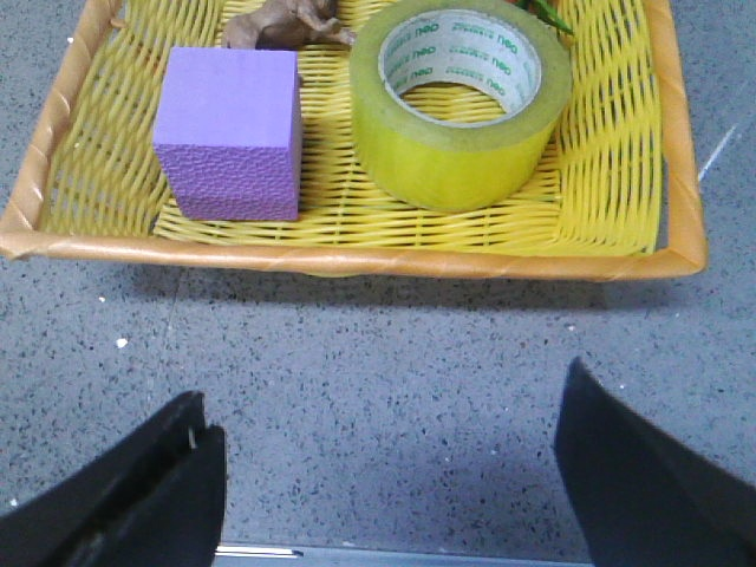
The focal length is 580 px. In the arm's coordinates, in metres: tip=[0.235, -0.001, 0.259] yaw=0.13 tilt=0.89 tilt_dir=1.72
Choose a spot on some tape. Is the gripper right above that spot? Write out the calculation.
Tape: pixel (462, 102)
Going straight down, the gripper lands at: (398, 527)
Offset right in the image ≈ 0.046 m
Offset up in the image ≈ 0.232 m
Image right, in the arm's axes = (cos(yaw), sin(yaw)) = (cos(0.13), sin(0.13)) = (0.992, 0.130)
Image up, in the arm's axes = (-sin(yaw), cos(yaw)) = (-0.130, 0.992)
Move = offset right × image right + offset up × image up = 0.046 × (0.992, 0.130) + 0.232 × (-0.130, 0.992) = (0.015, 0.236) m
Target = tip + move = (0.235, -0.001) + (0.015, 0.236) = (0.250, 0.235) m
Length of the move = √(0.015² + 0.236²) = 0.236 m
Lined up (within 0.02 m)? 0.236 ≥ 0.02, so no
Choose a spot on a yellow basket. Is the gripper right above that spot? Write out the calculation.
Yellow basket: pixel (356, 254)
Going straight down, the gripper lands at: (398, 527)
Offset right in the image ≈ -0.012 m
Offset up in the image ≈ 0.091 m
Image right, in the arm's axes = (cos(yaw), sin(yaw)) = (cos(0.13), sin(0.13)) = (0.992, 0.130)
Image up, in the arm's axes = (-sin(yaw), cos(yaw)) = (-0.130, 0.992)
Move = offset right × image right + offset up × image up = -0.012 × (0.992, 0.130) + 0.091 × (-0.130, 0.992) = (-0.024, 0.089) m
Target = tip + move = (0.235, -0.001) + (-0.024, 0.089) = (0.211, 0.088) m
Length of the move = √((-0.024)² + 0.089²) = 0.092 m
Lined up (within 0.02 m)? 0.092 ≥ 0.02, so no
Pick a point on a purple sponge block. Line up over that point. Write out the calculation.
Purple sponge block: pixel (228, 132)
Going straight down, the gripper lands at: (398, 527)
Offset right in the image ≈ -0.068 m
Offset up in the image ≈ 0.150 m
Image right, in the arm's axes = (cos(yaw), sin(yaw)) = (cos(0.13), sin(0.13)) = (0.992, 0.130)
Image up, in the arm's axes = (-sin(yaw), cos(yaw)) = (-0.130, 0.992)
Move = offset right × image right + offset up × image up = -0.068 × (0.992, 0.130) + 0.150 × (-0.130, 0.992) = (-0.087, 0.140) m
Target = tip + move = (0.235, -0.001) + (-0.087, 0.140) = (0.148, 0.139) m
Length of the move = √((-0.087)² + 0.140²) = 0.165 m
Lined up to begin with (within 0.02 m)? 0.165 ≥ 0.02, so no
